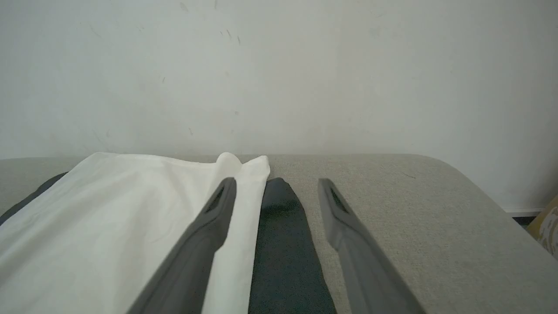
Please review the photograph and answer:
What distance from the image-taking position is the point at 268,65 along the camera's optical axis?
439 mm

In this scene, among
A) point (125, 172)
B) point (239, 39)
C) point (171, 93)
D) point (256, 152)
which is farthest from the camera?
point (256, 152)

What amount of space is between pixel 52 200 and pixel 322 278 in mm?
382

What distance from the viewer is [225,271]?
205 millimetres

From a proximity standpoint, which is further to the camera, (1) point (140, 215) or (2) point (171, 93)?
(2) point (171, 93)

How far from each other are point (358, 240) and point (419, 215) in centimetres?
25.4

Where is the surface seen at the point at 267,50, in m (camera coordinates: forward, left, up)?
(0.423, 0.019, 0.208)

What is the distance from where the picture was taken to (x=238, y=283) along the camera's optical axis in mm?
195

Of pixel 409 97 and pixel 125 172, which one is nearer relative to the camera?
pixel 125 172

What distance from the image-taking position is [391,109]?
47.8 cm

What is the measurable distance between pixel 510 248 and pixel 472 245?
0.047 meters

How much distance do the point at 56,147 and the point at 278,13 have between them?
71.3 cm

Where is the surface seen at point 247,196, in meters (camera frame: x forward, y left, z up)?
(0.292, 0.040, -0.055)

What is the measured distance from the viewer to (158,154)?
1.915ft

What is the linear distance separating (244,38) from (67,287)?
437mm

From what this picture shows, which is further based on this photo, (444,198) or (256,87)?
(256,87)

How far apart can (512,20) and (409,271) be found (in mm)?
483

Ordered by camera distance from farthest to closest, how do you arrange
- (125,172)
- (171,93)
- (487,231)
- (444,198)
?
(171,93), (125,172), (444,198), (487,231)

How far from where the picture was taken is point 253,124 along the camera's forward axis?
52.0cm

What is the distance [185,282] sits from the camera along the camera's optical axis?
6.0cm

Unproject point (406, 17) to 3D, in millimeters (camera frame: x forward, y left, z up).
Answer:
(371, -231, 247)

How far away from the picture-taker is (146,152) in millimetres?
583

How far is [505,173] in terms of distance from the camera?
21.95 inches
